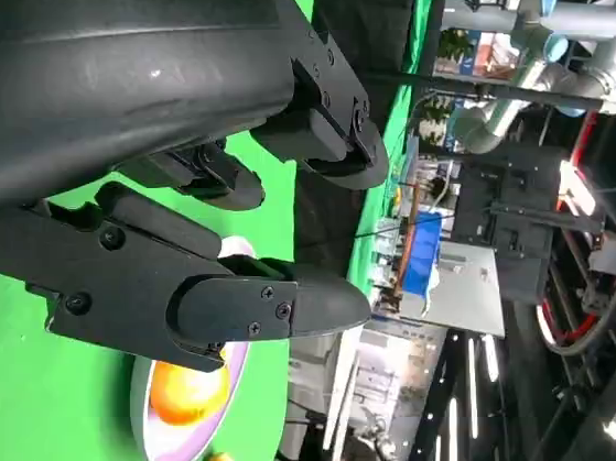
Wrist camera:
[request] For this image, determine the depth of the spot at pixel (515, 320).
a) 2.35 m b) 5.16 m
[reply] b
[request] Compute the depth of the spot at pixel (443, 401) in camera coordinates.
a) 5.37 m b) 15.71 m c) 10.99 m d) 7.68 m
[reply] a
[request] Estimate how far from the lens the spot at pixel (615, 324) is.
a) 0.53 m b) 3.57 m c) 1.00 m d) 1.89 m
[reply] b
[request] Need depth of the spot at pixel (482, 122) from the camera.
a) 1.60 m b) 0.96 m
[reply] a
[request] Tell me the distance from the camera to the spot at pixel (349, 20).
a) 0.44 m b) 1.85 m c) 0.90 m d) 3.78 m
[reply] c
